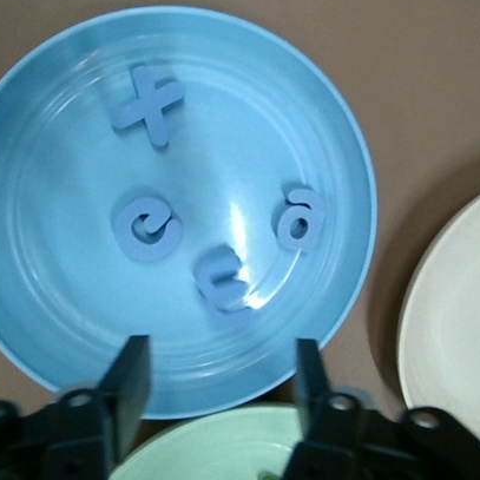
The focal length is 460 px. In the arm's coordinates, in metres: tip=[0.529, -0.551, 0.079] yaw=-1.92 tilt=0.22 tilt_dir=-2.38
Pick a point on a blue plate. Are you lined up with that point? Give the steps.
Blue plate: pixel (12, 268)
Going straight down, the gripper lands at: (202, 296)
Gap right in the image ≈ -0.088 m
Gap up in the image ≈ 0.024 m
Image right, in the arm's axes = (cos(yaw), sin(yaw)) = (cos(-1.92), sin(-1.92)) = (-0.342, -0.940)
Image up, in the arm's axes = (-sin(yaw), cos(yaw)) = (0.940, -0.342)
Move = gap right · image right + gap up · image up = -0.088 · (-0.342, -0.940) + 0.024 · (0.940, -0.342) = (0.053, 0.075) m
Goal = tip + move = (0.529, -0.551) + (0.053, 0.075) = (0.582, -0.476) m
Distance to move = √(0.053² + 0.075²) = 0.092 m
Lined up (within 0.02 m)? 0.092 ≥ 0.02, so no
